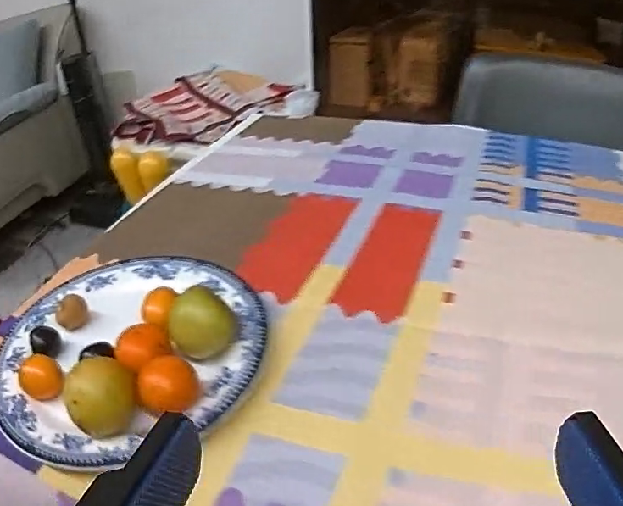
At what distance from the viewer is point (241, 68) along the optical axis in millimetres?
1809

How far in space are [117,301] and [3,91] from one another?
2.050m

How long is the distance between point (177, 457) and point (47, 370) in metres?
0.272

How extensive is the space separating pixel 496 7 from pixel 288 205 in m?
1.110

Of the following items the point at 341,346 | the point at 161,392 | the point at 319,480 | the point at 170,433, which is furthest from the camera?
the point at 341,346

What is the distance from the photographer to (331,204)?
54.3 cm

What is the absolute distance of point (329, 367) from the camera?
0.348 m

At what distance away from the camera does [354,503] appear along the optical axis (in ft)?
0.849

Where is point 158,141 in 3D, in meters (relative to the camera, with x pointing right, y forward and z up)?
(-0.433, 1.399, 0.309)

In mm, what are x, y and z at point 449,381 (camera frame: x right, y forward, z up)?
(90, 327, -85)

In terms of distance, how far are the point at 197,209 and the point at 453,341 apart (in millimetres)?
318

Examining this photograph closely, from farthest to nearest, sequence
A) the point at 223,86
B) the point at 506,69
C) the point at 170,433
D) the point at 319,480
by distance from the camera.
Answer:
1. the point at 223,86
2. the point at 506,69
3. the point at 319,480
4. the point at 170,433

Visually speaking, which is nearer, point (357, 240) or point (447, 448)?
point (447, 448)

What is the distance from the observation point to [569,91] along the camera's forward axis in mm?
694

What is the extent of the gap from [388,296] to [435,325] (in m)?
0.050

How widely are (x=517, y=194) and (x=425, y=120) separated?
2.947 feet

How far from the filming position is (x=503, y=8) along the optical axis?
128.2 cm

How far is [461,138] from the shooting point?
686 millimetres

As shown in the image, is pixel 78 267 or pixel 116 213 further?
pixel 116 213

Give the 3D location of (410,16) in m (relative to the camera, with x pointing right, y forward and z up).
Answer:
(0.271, 1.394, 0.692)

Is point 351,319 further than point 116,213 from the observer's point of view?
No

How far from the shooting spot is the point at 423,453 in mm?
283

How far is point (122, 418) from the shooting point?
292 millimetres
